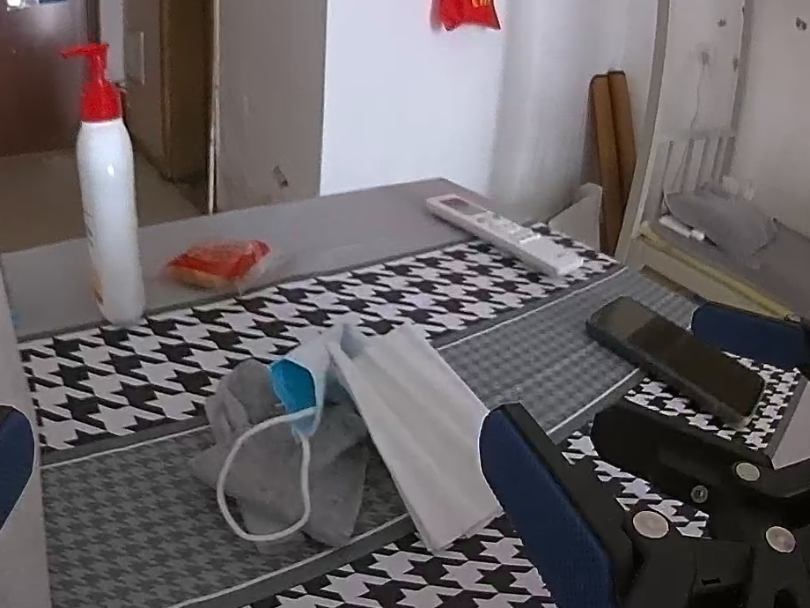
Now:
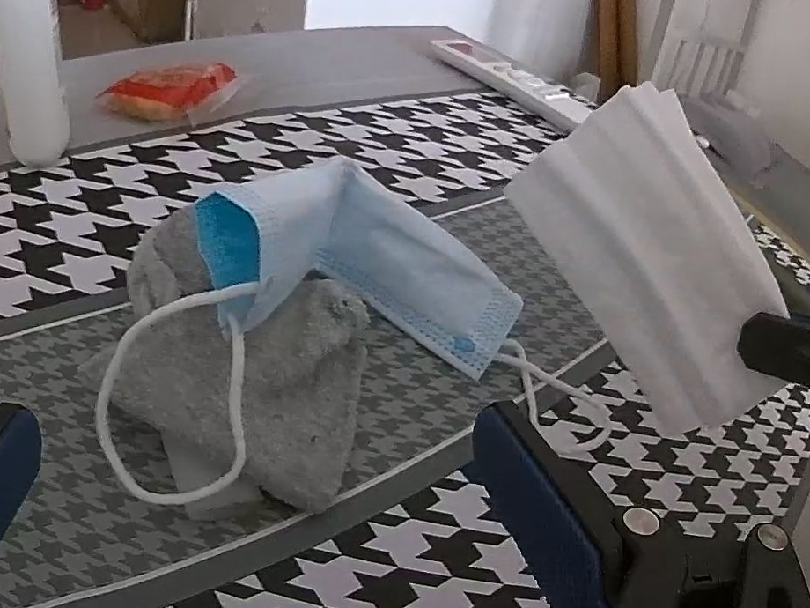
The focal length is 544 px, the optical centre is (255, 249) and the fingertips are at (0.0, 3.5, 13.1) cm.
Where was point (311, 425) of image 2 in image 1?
[333, 494]
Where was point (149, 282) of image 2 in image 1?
[227, 411]
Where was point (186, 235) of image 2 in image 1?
[248, 380]
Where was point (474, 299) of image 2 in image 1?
[452, 415]
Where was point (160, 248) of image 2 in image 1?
[232, 389]
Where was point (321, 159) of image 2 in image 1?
[338, 317]
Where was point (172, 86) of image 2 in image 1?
[221, 262]
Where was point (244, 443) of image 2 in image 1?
[309, 505]
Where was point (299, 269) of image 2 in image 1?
[322, 399]
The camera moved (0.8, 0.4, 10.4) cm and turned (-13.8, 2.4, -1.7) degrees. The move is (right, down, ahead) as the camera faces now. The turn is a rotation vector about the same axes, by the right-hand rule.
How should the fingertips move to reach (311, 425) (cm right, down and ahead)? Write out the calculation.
Same point in image 1: (333, 494)
Lens distortion: too large to triangulate
Estimated depth ≈ 15.7 cm
Right of the camera ≈ 1.7 cm
Down from the camera ≈ 5.3 cm
From the fingertips = (right, down, depth) − fingertips = (1.7, 5.3, 15.7) − (0.0, 3.5, 13.1) = (1.7, 1.8, 2.6) cm
Would the fingertips close on that exact spot? no
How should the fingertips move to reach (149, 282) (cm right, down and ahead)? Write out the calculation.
Same point in image 1: (227, 411)
Lens distortion: small
Without the rotation = (227, 411) rotated by (13.8, -2.4, 1.7) degrees = (203, 275)
Disparity in x = 203 − 149 = 54 px
Pixels from centre = 203 − 255 = -52 px
Depth = (focal length × move right − pixels from centre × move ahead) ÷ disparity = (544 × 0.8 − (-52) × 10.4) ÷ 54 = (435.2 − (-540.8)) ÷ 54 = 976 ÷ 54 = 18.1 cm
Right of the camera = (x − centre x) × depth ÷ focal length = (149 − 255) × 18.1 ÷ 544 = -3.5 cm
Down from the camera = (y − centre y) × depth ÷ focal length = (282 − 249) × 18.1 ÷ 544 = 1.1 cm
From the fingertips = (right, down, depth) − fingertips = (-3.5, 1.1, 18.1) − (0.0, 3.5, 13.1) = (-3.5, -2.4, 5.0) cm
Would the fingertips close on that exact spot? no
